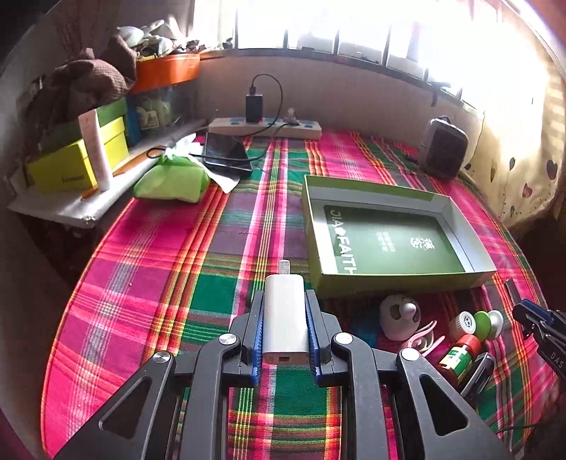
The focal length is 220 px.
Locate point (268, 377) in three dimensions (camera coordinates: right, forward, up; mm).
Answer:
(-10, 133, -97)

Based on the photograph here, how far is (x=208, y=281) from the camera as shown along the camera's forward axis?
0.185m

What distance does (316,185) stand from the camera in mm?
263

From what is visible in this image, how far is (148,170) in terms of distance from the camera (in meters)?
0.353

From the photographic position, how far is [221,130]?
1.388ft

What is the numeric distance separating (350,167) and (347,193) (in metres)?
0.122

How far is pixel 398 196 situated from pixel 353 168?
0.389 ft

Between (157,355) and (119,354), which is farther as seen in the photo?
(119,354)

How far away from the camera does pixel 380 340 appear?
0.503ft

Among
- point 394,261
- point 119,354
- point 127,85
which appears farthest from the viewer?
point 127,85

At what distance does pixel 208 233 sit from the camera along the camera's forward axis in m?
0.225

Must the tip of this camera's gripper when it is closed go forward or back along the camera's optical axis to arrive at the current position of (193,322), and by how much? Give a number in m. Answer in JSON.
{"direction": "forward", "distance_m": 0.026}

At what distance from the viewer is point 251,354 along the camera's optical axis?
7.0cm

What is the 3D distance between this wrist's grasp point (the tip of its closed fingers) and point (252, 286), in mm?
61

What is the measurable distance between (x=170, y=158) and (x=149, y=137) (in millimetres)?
352

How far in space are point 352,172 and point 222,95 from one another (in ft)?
1.480

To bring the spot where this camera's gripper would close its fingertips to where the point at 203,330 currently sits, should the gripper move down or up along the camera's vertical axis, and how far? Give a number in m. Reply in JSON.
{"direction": "down", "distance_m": 0.036}

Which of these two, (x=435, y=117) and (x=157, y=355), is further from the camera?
(x=435, y=117)

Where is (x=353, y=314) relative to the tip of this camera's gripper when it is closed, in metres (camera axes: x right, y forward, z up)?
(0.061, 0.040, -0.027)

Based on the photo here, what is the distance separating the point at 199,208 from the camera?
25.3 cm

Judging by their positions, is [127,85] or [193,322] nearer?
[193,322]

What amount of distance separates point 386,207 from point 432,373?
261 millimetres

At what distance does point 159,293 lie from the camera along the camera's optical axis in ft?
0.558

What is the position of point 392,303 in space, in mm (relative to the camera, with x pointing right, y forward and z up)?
(90, 157, -52)

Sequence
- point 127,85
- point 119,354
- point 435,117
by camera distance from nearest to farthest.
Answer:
1. point 119,354
2. point 127,85
3. point 435,117

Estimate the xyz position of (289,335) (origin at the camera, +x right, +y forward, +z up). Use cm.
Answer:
(0.3, 8.5, -4.0)

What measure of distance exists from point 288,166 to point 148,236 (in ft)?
0.759
